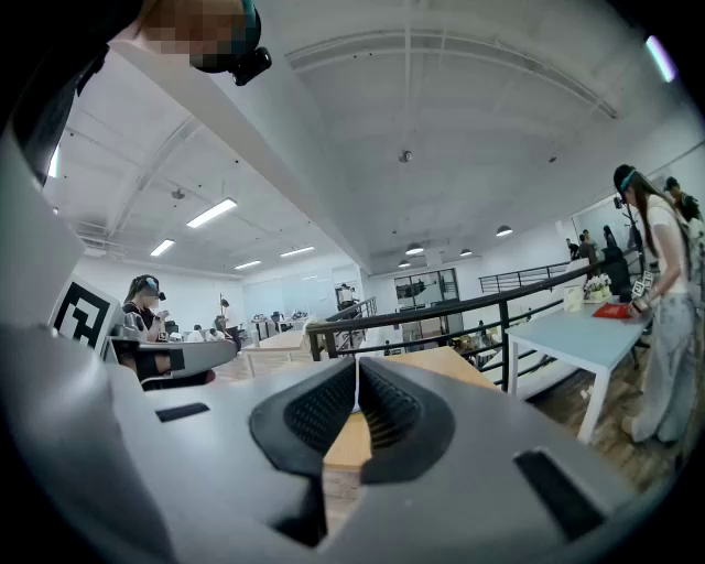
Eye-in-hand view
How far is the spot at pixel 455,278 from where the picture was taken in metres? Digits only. 6.40
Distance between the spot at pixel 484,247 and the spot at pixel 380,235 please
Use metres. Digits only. 4.40
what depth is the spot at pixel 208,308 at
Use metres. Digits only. 4.26
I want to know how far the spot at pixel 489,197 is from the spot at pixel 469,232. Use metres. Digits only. 2.31
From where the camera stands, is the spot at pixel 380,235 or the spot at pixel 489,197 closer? spot at pixel 489,197
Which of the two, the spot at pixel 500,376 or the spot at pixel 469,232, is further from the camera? spot at pixel 469,232
